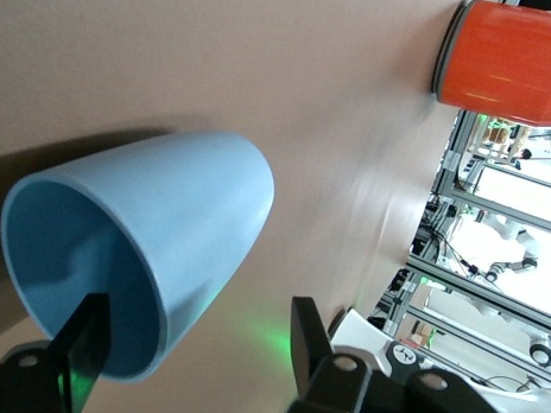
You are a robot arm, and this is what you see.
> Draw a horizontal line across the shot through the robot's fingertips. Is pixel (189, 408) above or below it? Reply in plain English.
In the shot, pixel (189, 408) is below the robot's fingertips.
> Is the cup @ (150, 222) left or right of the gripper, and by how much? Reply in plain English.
Estimate: 14 millimeters left.
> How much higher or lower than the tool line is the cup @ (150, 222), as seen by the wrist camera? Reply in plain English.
The cup @ (150, 222) is 45 millimeters up.
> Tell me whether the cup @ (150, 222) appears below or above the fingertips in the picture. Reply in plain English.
The cup @ (150, 222) appears above the fingertips in the picture.
